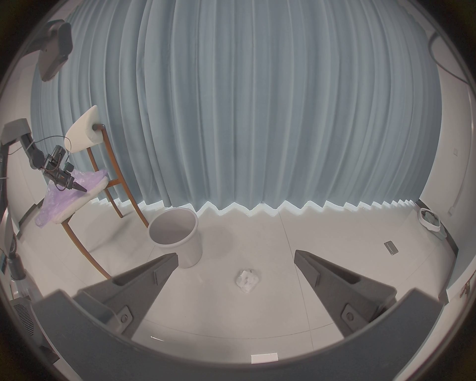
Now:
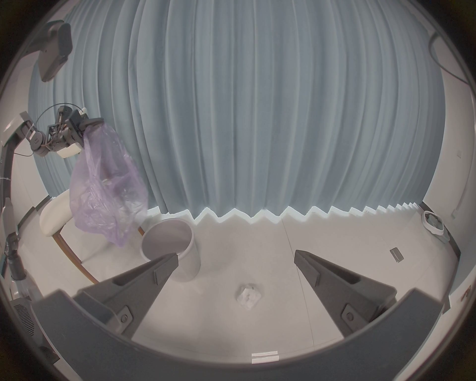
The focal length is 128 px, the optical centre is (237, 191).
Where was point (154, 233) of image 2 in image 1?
[158, 222]
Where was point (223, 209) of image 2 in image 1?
[223, 203]
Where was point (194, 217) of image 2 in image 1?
[196, 210]
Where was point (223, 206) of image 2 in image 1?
[223, 199]
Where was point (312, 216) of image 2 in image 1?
[307, 210]
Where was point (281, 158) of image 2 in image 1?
[277, 154]
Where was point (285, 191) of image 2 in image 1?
[282, 185]
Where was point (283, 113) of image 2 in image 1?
[278, 113]
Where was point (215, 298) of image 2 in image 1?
[215, 282]
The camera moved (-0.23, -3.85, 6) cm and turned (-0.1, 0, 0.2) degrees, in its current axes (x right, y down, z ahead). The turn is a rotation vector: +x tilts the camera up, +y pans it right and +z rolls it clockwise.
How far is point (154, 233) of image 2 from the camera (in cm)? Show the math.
Match in image 1: (158, 222)
Lens distortion: too large to triangulate
Depth by eye ~ 49.2 cm
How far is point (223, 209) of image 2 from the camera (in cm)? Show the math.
Match in image 1: (223, 203)
Lens distortion: small
With the camera's turn undone = (223, 203) rotated by (0.1, 0, -0.2) degrees = (223, 203)
Disparity in y = 203 - 209 = -6 px, too small to triangulate
Depth by eye ~ 82.0 cm
